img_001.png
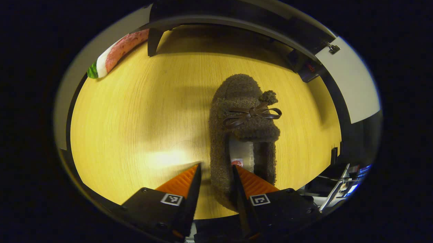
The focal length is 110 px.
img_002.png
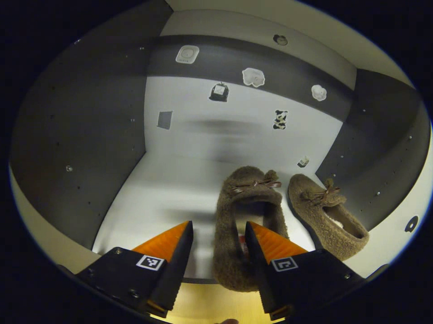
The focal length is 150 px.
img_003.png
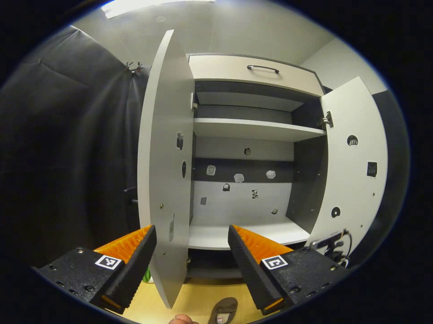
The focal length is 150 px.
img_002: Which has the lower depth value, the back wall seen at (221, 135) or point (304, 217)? Point (304, 217).
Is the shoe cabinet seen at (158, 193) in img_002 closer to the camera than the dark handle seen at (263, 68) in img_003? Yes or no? Yes.
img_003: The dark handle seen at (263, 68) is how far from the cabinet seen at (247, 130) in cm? About 28.8 centimetres.
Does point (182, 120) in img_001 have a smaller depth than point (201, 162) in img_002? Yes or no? Yes.
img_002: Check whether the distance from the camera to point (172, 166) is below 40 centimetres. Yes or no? Yes.
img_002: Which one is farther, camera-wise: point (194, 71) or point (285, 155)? Point (285, 155).
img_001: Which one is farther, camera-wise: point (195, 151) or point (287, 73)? Point (287, 73).
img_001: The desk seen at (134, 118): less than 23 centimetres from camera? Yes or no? Yes.
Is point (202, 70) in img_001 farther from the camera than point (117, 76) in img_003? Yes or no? No.
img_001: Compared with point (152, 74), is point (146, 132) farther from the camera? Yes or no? No.
